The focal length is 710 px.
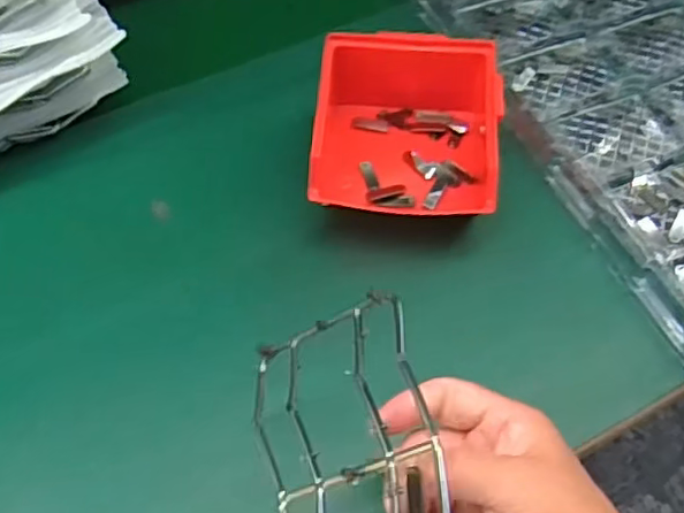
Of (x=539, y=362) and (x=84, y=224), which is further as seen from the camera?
(x=84, y=224)

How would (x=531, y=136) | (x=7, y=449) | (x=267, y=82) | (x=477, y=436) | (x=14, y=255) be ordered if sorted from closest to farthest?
1. (x=477, y=436)
2. (x=7, y=449)
3. (x=14, y=255)
4. (x=531, y=136)
5. (x=267, y=82)

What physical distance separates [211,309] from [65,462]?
0.409ft

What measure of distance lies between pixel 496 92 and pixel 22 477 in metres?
0.378

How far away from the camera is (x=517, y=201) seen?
506 millimetres

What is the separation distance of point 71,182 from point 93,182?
0.016 metres

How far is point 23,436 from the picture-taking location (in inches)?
16.45

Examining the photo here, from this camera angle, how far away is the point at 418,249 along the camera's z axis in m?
0.491

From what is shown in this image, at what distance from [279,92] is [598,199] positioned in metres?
0.264

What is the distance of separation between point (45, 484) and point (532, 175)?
1.244 feet

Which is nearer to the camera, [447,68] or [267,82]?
[447,68]

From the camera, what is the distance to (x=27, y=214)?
19.58 inches

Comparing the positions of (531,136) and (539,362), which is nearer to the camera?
(539,362)

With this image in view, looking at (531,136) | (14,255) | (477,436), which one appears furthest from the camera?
(531,136)

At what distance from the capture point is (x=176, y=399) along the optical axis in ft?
1.409

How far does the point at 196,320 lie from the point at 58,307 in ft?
0.297

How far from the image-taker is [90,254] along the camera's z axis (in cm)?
47.9

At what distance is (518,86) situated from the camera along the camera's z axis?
55.9 centimetres

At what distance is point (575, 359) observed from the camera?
0.443 metres

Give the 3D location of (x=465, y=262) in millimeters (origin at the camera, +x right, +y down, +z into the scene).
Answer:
(85, 4, 482)

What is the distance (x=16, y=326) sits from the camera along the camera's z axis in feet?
1.482

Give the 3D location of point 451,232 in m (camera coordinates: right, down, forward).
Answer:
(0.078, -0.017, 0.499)

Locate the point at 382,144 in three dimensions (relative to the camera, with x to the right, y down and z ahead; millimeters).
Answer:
(31, -84, 530)
